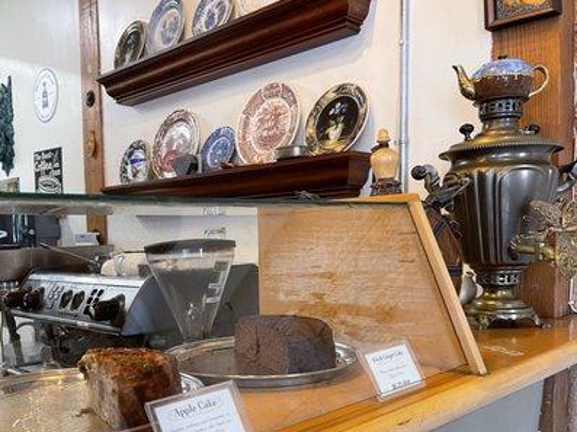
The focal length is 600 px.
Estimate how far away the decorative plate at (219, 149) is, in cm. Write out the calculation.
Edges: (217, 128), (217, 169)
Actual size ≈ 15.3 cm
Apparent size = 169 − 128 = 41 px
Distance from the camera = focal length × actual size / apparent size = 600 × 15.3 / 41 = 223.9 cm
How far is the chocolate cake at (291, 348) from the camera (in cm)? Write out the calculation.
Edges: (233, 346), (335, 343)
Actual size ≈ 14.4 cm
Apparent size = √((335 − 233)² + (346 − 343)²) = 102 px
Distance from the camera = focal length × actual size / apparent size = 600 × 14.4 / 102 = 84.7 cm
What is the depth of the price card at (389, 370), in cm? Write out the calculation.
Edges: (379, 346), (399, 394)
Actual size ≈ 7.1 cm
Apparent size = √((399 − 379)² + (394 − 346)²) = 52 px
Distance from the camera = focal length × actual size / apparent size = 600 × 7.1 / 52 = 81.9 cm
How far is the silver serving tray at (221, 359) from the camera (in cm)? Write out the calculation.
Edges: (170, 353), (357, 363)
Actual size ≈ 25.9 cm
Apparent size = √((357 − 170)² + (363 − 353)²) = 187 px
Distance from the camera = focal length × actual size / apparent size = 600 × 25.9 / 187 = 83.1 cm
